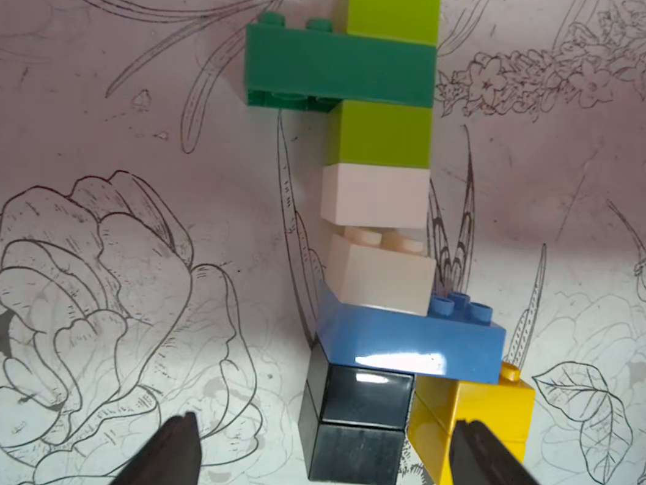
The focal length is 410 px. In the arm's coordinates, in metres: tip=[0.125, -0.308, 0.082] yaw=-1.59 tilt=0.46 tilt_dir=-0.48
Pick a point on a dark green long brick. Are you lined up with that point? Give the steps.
Dark green long brick: pixel (313, 67)
Going straight down, the gripper lands at: (290, 332)
Error right in the picture ≈ 0.004 m
Error up in the picture ≈ 0.091 m
Picture right, in the arm's axes = (cos(yaw), sin(yaw)) = (cos(-1.59), sin(-1.59)) = (-0.019, -1.000)
Picture up, in the arm's axes = (-sin(yaw), cos(yaw)) = (1.000, -0.019)
Move = error right * picture right + error up * picture up = 0.004 * (-0.019, -1.000) + 0.091 * (1.000, -0.019) = (0.091, -0.006) m
New position = tip + move = (0.125, -0.308) + (0.091, -0.006) = (0.216, -0.314) m
Length of the move = sqrt(0.091^2 + (-0.006)^2) = 0.091 m
Lined up (within 0.02 m)? 0.091 >= 0.02, so no
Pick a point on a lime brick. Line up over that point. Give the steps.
Lime brick: pixel (378, 133)
Going straight down, the gripper lands at: (290, 332)
Error right in the picture ≈ 0.027 m
Error up in the picture ≈ 0.072 m
Picture right, in the arm's axes = (cos(yaw), sin(yaw)) = (cos(-1.59), sin(-1.59)) = (-0.019, -1.000)
Picture up, in the arm's axes = (-sin(yaw), cos(yaw)) = (1.000, -0.019)
Move = error right * picture right + error up * picture up = 0.027 * (-0.019, -1.000) + 0.072 * (1.000, -0.019) = (0.071, -0.028) m
New position = tip + move = (0.125, -0.308) + (0.071, -0.028) = (0.196, -0.336) m
Length of the move = sqrt(0.071^2 + (-0.028)^2) = 0.076 m
Lined up to begin with (within 0.02 m)? 0.076 >= 0.02, so no
